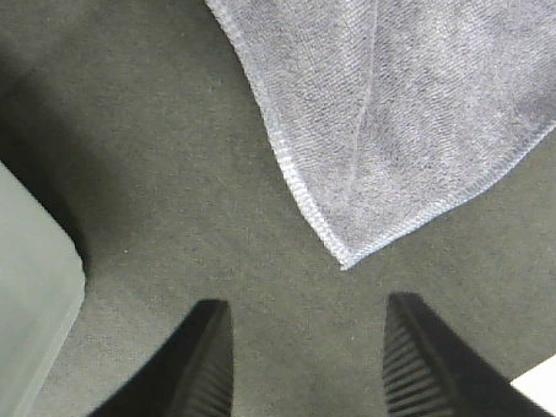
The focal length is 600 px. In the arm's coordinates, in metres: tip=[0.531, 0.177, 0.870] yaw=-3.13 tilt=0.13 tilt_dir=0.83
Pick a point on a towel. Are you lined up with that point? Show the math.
Towel: at (428, 61)
Going straight down, the gripper lands at: (326, 113)
Gap right in the picture ≈ 0.038 m
Gap up in the picture ≈ 0.023 m
Picture right, in the arm's axes = (cos(yaw), sin(yaw)) = (cos(-3.13), sin(-3.13)) = (-1.000, -0.012)
Picture up, in the arm's axes = (-sin(yaw), cos(yaw)) = (0.012, -1.000)
Move = gap right × picture right + gap up × picture up = 0.038 × (-1.000, -0.012) + 0.023 × (0.012, -1.000) = (-0.038, -0.023) m
New position = tip + move = (0.531, 0.177) + (-0.038, -0.023) = (0.493, 0.154) m
Length of the move = √((-0.038)² + (-0.023)²) = 0.044 m
Lined up (within 0.02 m)? 0.044 ≥ 0.02, so no
